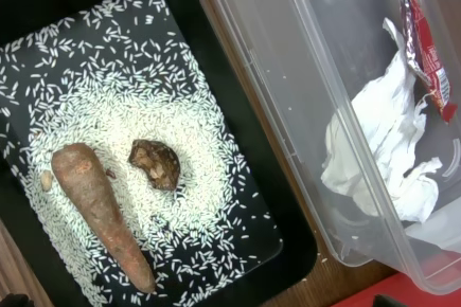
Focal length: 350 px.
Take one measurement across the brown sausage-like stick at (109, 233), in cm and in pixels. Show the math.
Actual size ≈ 11.5 cm
Edge pixels: (66, 147), (136, 287)
Size in pixels = √((136 - 66)² + (287 - 147)²) = 157 px
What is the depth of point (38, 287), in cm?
26.3
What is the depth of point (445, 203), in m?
0.307
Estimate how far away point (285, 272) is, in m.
0.280
